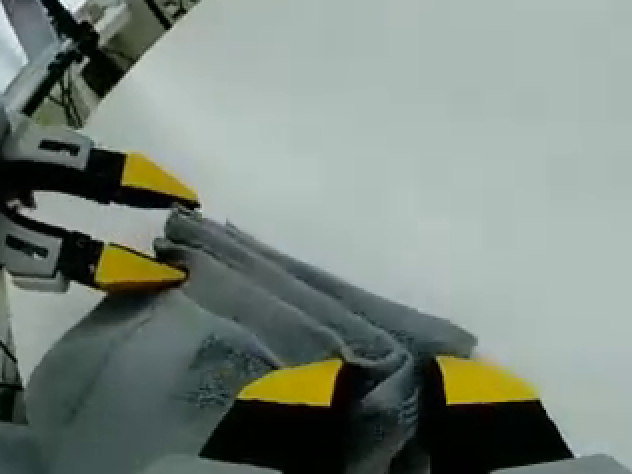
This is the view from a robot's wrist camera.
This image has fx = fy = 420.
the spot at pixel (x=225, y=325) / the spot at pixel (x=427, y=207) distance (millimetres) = 108
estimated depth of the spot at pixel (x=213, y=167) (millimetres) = 319
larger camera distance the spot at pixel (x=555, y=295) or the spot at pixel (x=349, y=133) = spot at pixel (x=349, y=133)
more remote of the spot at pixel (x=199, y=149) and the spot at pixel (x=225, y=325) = spot at pixel (x=199, y=149)
